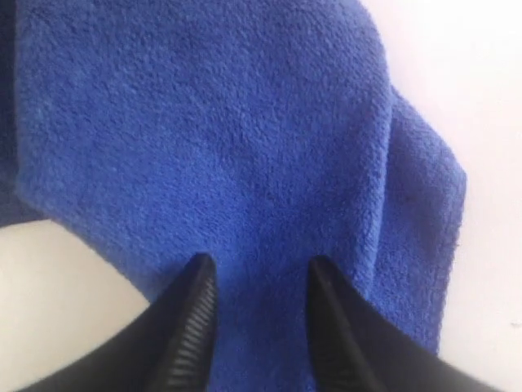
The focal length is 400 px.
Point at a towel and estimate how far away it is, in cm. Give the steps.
Pixel: (245, 122)
Opposite edges: (20, 196), (464, 196)
Apparent size = 464 - 20 = 444 px
Actual size ≈ 14.3 cm
Distance = focal length · actual size / apparent size = 400 · 14.3 / 444 = 12.9 cm
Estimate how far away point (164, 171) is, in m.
0.13
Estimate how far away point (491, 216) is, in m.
0.15
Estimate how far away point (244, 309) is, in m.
0.14
